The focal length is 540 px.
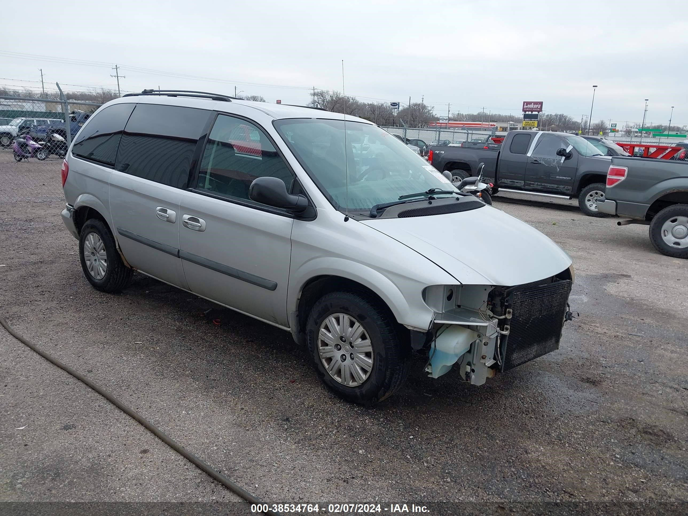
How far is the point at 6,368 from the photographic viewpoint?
12.8 ft

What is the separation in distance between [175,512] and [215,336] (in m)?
2.14

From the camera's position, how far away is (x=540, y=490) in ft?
9.23

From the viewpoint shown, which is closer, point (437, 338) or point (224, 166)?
point (437, 338)

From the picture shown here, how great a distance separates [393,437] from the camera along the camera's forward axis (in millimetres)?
3230

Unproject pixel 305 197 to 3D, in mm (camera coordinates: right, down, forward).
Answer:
(-254, -405, 3598)

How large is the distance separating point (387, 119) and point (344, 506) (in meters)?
4.75

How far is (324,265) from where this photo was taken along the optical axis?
11.3ft

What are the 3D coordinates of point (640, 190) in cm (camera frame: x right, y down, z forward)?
(462, -105, 841)

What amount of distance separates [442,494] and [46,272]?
539 centimetres

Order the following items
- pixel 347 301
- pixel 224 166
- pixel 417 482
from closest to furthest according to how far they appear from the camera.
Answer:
pixel 417 482
pixel 347 301
pixel 224 166

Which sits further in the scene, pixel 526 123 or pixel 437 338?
pixel 526 123

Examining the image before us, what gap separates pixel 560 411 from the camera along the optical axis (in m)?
3.63

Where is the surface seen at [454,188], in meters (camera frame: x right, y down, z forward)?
(0.92, -0.58, 4.49)

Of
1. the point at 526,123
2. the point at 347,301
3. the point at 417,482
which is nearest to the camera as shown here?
the point at 417,482

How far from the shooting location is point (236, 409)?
11.4ft

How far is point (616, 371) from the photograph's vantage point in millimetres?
4277

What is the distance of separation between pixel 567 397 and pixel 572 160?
400 inches

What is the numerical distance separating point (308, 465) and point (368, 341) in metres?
0.80

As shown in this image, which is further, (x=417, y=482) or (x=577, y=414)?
(x=577, y=414)

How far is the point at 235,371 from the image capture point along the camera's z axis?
3.99m

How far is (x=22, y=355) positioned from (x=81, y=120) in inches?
801

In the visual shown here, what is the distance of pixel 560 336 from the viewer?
362 centimetres
